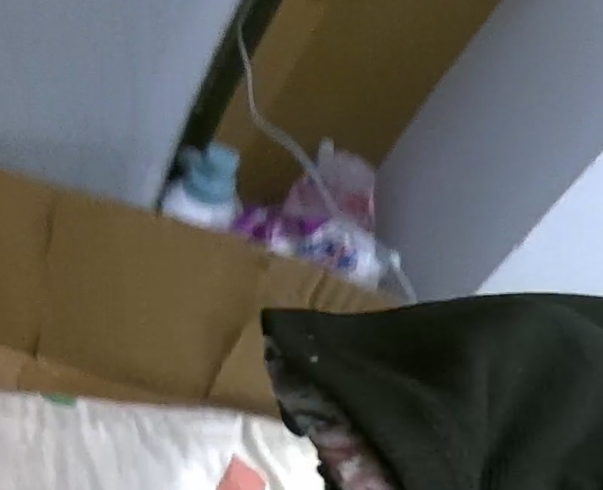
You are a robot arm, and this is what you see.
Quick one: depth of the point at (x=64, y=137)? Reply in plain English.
Measured from the camera, the point at (x=64, y=137) is 475 millimetres away.
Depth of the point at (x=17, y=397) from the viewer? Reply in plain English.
The distance from the camera to the point at (x=17, y=397) is 503 millimetres.
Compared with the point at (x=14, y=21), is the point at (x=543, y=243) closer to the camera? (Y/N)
N
